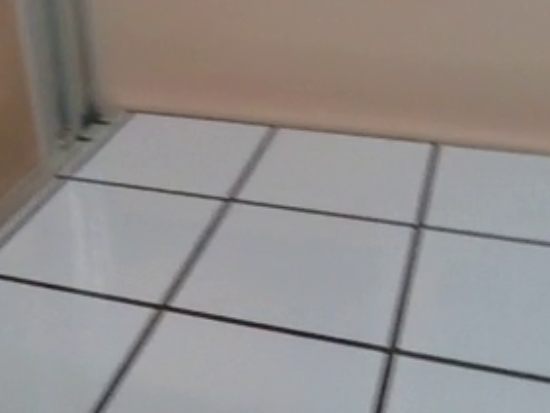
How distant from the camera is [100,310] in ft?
1.100

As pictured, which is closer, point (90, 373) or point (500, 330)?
point (90, 373)

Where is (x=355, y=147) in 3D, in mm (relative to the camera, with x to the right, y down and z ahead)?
(48, -35, 481)

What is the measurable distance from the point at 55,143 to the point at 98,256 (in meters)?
0.208

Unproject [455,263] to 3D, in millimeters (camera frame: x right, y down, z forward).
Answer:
(83, 27, 372)

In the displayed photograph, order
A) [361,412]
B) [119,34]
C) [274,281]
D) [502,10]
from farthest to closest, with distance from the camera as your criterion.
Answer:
1. [119,34]
2. [502,10]
3. [274,281]
4. [361,412]

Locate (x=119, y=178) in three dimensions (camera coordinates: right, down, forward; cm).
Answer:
(-9.0, -1.6, 44.4)

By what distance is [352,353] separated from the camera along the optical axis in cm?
31.5

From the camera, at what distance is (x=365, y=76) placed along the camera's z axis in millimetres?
520

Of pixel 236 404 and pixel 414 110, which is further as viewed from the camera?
pixel 414 110

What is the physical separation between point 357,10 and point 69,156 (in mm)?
201

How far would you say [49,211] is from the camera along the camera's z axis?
0.409m

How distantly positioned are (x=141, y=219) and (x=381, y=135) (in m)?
0.170

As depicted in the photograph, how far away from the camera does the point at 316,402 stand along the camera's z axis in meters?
0.289

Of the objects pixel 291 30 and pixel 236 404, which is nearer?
pixel 236 404

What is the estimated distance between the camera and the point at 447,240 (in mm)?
391

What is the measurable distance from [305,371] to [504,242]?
0.138 m

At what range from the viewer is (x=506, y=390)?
29.8 centimetres

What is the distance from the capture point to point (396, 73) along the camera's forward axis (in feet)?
1.685

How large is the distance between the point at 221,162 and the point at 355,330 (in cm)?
16.9

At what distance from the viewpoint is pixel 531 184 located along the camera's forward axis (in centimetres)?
44.2

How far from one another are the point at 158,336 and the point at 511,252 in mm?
174

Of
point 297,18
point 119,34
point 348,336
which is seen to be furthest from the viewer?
point 119,34
